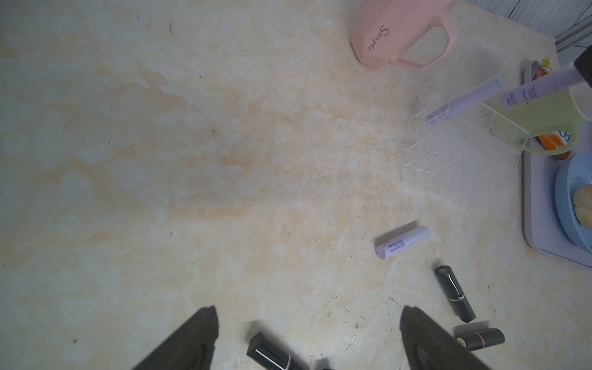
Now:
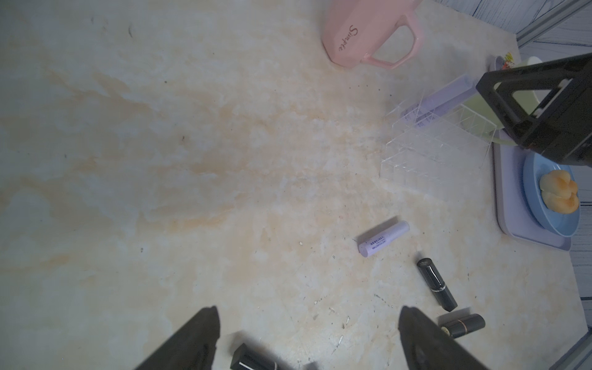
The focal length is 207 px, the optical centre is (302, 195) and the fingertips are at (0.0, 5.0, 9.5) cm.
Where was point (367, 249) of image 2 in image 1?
[385, 251]
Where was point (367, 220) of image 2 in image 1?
[387, 222]
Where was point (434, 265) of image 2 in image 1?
[453, 273]
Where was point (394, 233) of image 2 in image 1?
[413, 237]
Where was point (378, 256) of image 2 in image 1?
[395, 259]
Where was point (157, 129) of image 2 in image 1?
[190, 121]
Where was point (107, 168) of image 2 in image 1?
[144, 155]
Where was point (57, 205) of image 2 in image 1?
[100, 186]
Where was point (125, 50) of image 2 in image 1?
[166, 45]
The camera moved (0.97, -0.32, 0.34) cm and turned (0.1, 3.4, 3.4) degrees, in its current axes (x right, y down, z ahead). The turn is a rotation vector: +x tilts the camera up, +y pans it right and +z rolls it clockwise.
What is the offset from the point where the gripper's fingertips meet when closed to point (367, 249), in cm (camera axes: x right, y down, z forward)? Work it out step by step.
Same point in image 1: (385, 251)
Lens distortion: small
With the camera's turn undone = (385, 251) rotated by (-0.1, -3.4, -3.4) degrees = (374, 246)
Shift in x = 374 − 367 = 7 px, too small to triangulate
Depth ≈ 24.9 cm
Right of the camera ≈ 7.7 cm
Down from the camera ≈ 6.0 cm
Offset = (right, down, depth) − fingertips = (7.7, 6.0, 24.9) − (0.0, 5.0, 9.5) = (7.7, 1.0, 15.4) cm
Between the fingers? no
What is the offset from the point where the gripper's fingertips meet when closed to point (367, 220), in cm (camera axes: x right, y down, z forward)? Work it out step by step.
Same point in image 1: (387, 222)
Lens distortion: small
With the camera's turn undone = (387, 222) rotated by (-0.1, -3.4, -3.4) degrees = (374, 217)
Shift in x = 374 − 367 = 7 px, too small to triangulate
Depth ≈ 27.4 cm
Right of the camera ≈ 8.6 cm
Down from the camera ≈ 3.0 cm
Offset = (right, down, depth) − fingertips = (8.6, 3.0, 27.4) − (0.0, 5.0, 9.5) = (8.6, -2.0, 17.9) cm
Between the fingers? no
